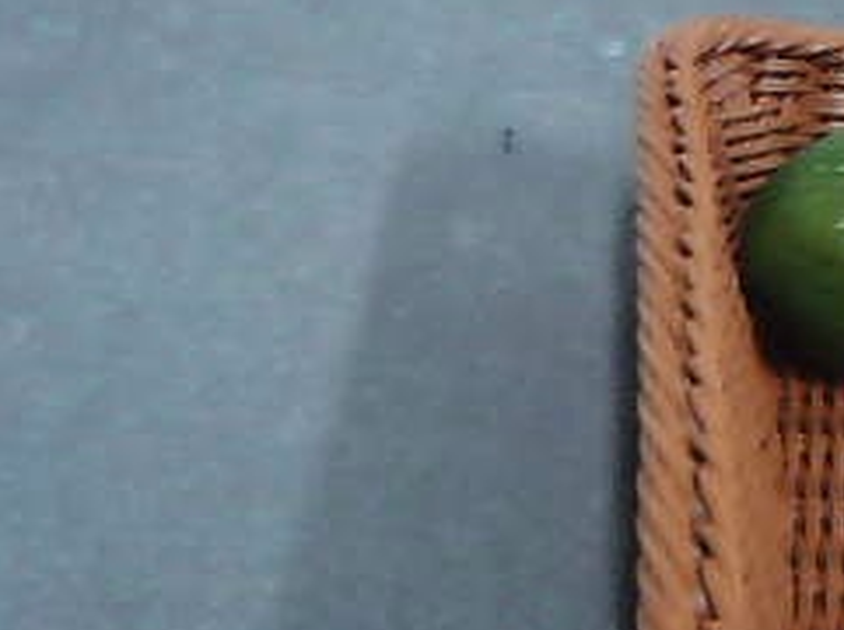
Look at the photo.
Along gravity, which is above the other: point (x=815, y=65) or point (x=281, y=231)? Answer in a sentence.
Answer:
Point (x=815, y=65) is higher.
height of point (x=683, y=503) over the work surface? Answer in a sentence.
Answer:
It's 6.4 centimetres up.
